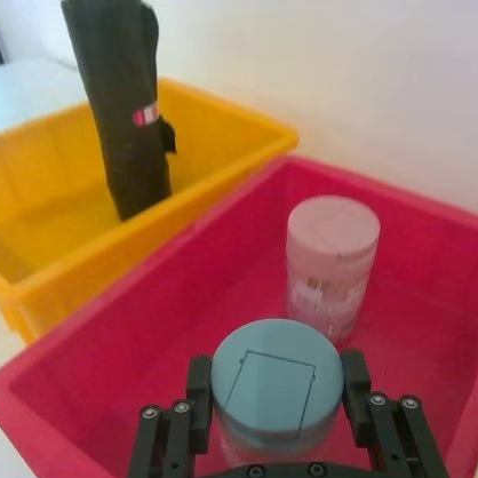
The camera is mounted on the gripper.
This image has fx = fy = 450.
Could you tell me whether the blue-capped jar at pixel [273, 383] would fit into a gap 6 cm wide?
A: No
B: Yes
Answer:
B
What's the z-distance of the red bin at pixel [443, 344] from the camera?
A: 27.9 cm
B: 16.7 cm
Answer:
A
